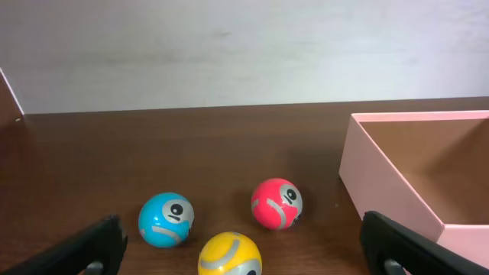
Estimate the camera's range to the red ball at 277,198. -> 26.9 centimeters
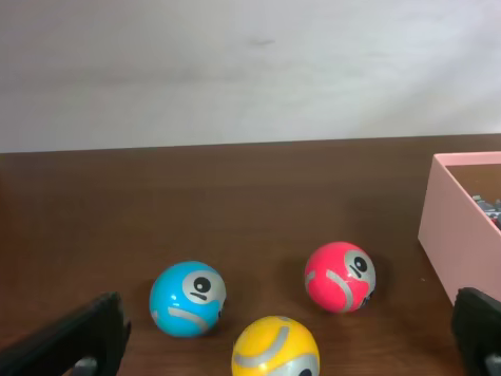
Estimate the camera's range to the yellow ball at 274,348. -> 20.9 centimeters
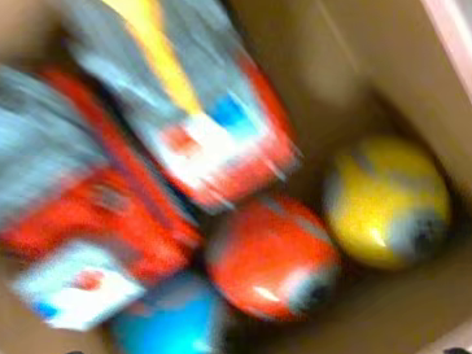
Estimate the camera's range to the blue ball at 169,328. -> 18.6 centimeters
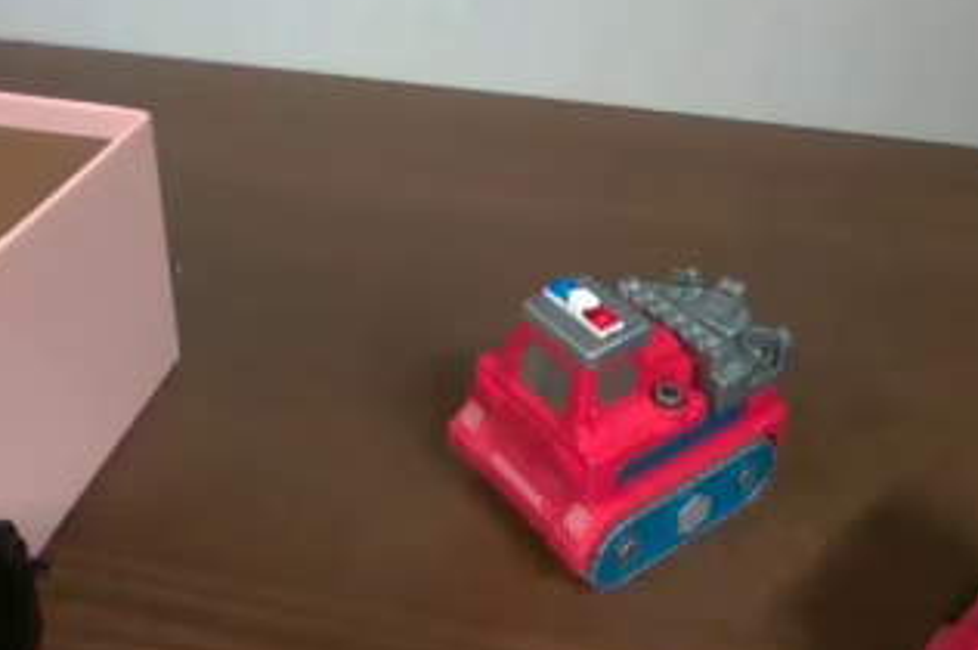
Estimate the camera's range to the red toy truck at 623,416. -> 28.8 centimeters
